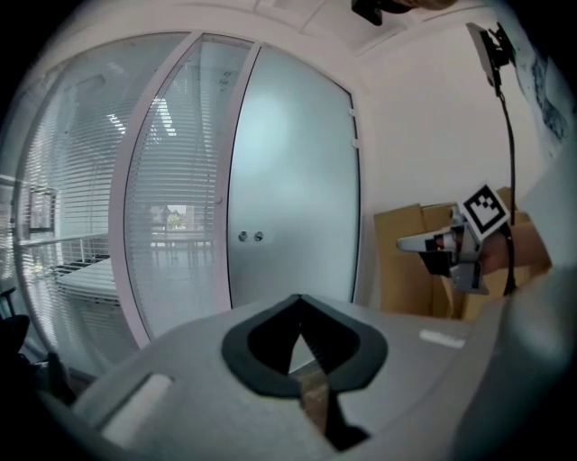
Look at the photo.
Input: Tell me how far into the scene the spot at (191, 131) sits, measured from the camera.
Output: Roughly 406 mm
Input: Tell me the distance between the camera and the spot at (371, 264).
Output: Roughly 878 mm
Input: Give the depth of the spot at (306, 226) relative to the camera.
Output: Roughly 700 mm
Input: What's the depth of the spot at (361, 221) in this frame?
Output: Roughly 928 mm
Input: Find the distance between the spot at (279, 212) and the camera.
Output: Roughly 620 mm
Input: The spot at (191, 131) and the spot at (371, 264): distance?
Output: Roughly 1269 mm
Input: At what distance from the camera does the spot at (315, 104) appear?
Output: Roughly 703 mm
